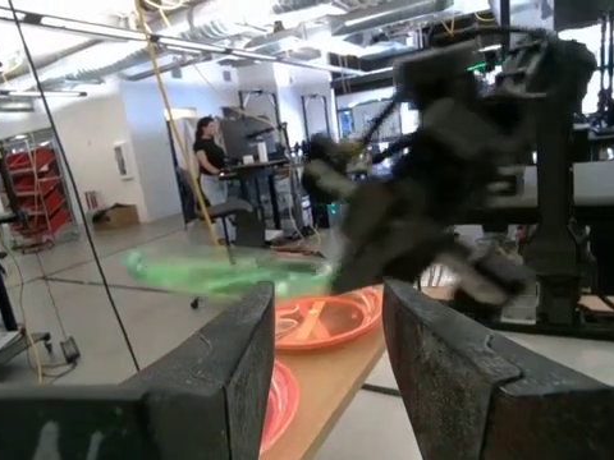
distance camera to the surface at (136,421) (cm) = 3.3
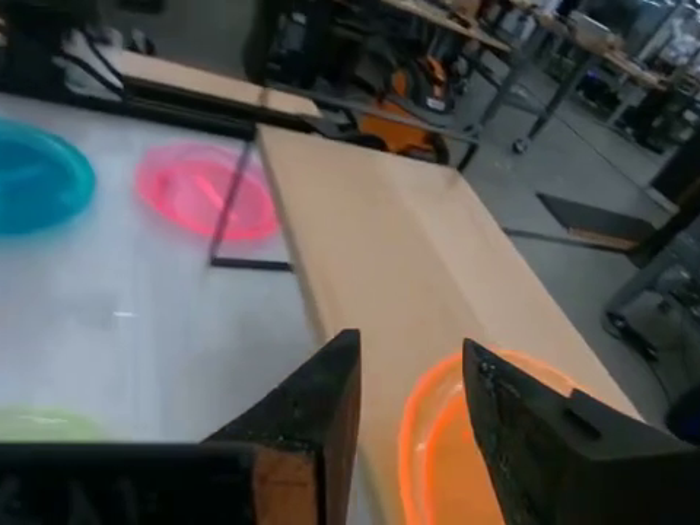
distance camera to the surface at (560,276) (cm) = 253.3
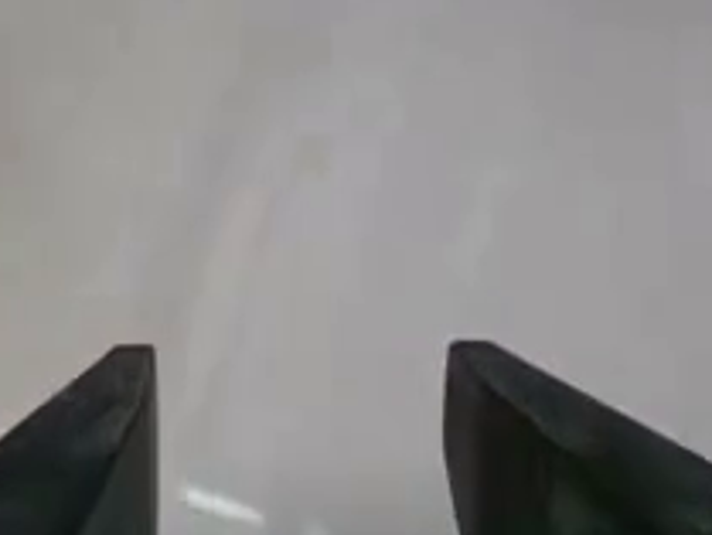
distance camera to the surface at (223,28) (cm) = 20.4
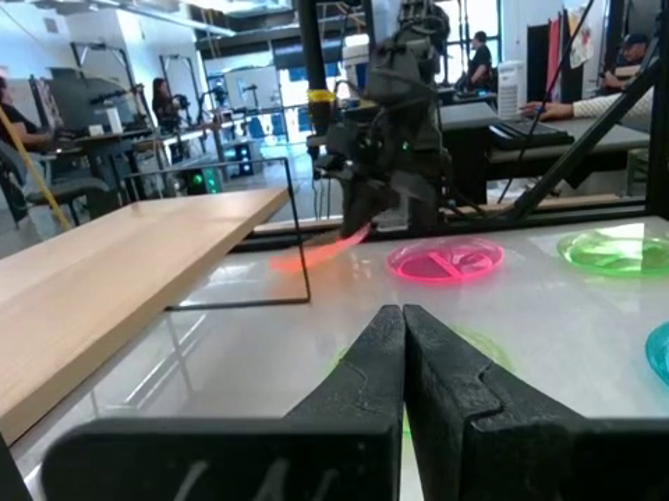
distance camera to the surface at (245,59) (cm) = 501.4
